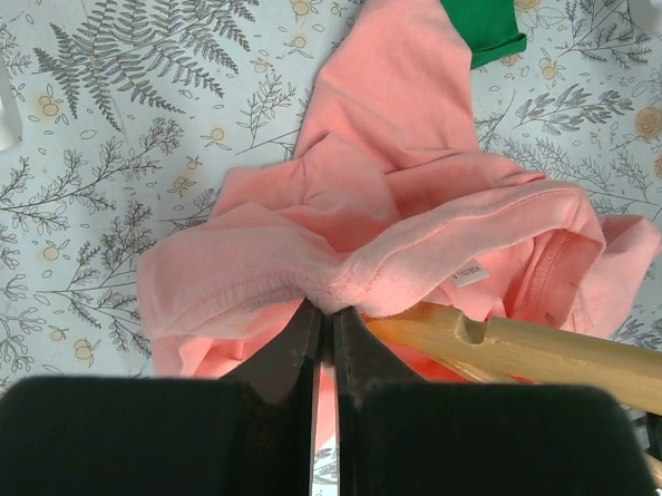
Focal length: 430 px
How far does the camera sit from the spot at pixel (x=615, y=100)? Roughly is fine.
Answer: About 358 mm.
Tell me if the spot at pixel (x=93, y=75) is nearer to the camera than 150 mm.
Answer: No.
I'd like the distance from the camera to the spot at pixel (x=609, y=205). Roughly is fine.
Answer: About 361 mm.
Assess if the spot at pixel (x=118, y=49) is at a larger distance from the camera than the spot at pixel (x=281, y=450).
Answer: Yes.
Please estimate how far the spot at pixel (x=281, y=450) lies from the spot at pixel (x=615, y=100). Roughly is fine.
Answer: About 418 mm.
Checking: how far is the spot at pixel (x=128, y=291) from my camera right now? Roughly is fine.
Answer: About 294 mm.
